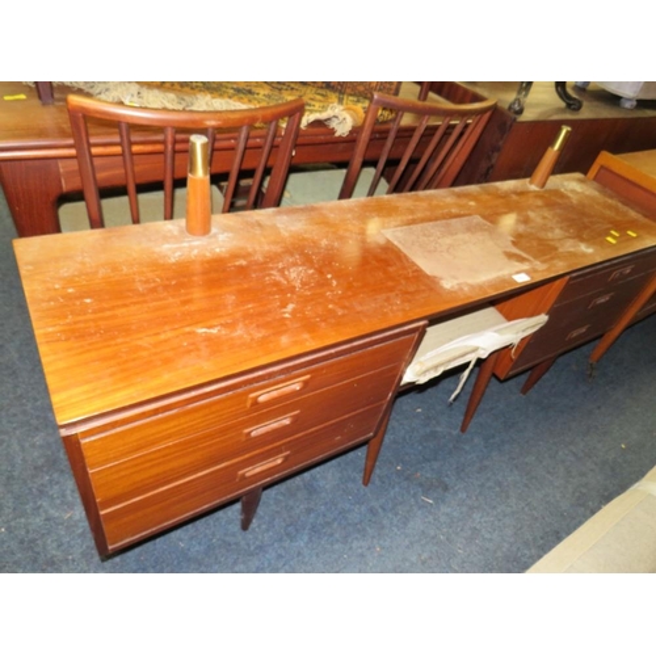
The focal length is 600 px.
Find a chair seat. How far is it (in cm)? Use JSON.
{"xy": [122, 209], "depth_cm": 134.2}
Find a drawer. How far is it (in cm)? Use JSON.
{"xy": [236, 404], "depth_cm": 88.4}
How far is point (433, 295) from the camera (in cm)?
103.4
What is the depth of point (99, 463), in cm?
81.2
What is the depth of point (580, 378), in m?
1.875
